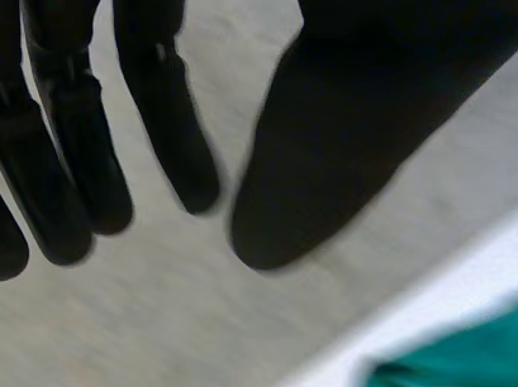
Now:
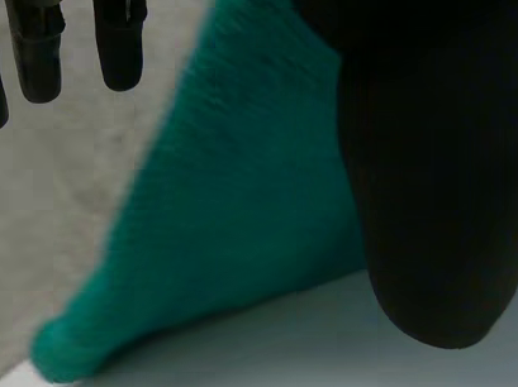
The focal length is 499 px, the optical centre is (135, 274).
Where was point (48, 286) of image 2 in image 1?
[251, 318]
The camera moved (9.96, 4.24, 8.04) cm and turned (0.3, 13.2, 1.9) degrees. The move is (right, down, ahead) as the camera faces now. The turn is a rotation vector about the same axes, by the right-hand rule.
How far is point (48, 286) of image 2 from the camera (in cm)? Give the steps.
Same point in image 1: (251, 318)
Lens distortion: small
Without the rotation = (251, 318) rotated by (-0.3, -13.2, -1.9) degrees = (135, 318)
Shift in x = 135 − 48 = 87 px
Pixels from centre = 135 − 135 = 0 px
Depth = (focal length × move right − pixels from centre × move ahead) / shift = (499 × 9.96 − 0 × 8.04) / 87 = (4970.04 − 0) / 87 = 4970.04 / 87 = 57.1 cm
